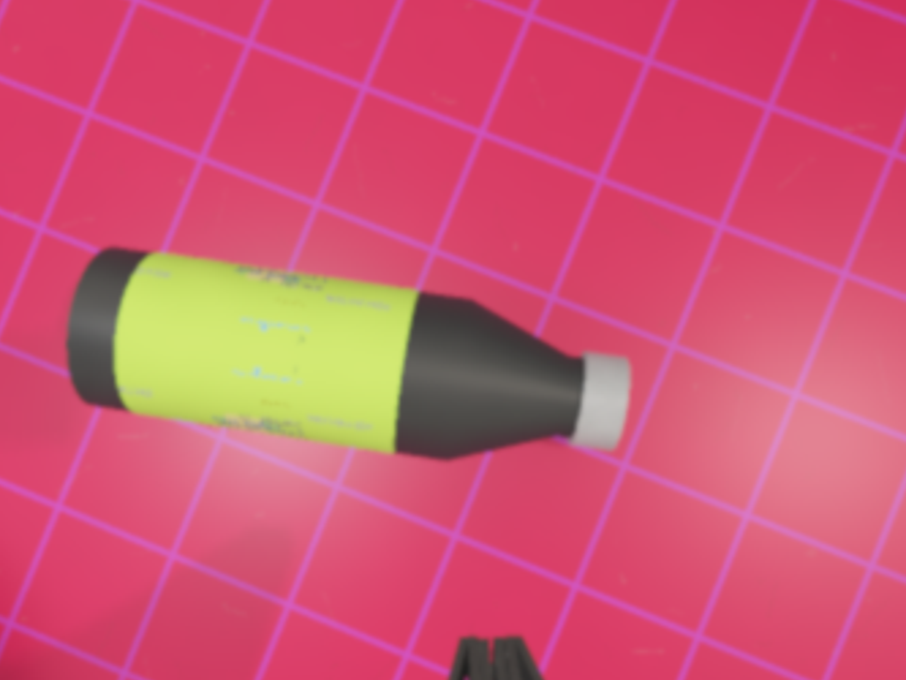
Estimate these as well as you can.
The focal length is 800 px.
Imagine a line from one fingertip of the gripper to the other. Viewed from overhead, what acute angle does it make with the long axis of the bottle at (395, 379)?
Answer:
Roughly 9 degrees.
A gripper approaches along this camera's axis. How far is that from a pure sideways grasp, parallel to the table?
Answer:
Roughly 84 degrees.
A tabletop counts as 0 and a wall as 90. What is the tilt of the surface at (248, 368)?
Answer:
Roughly 16 degrees.
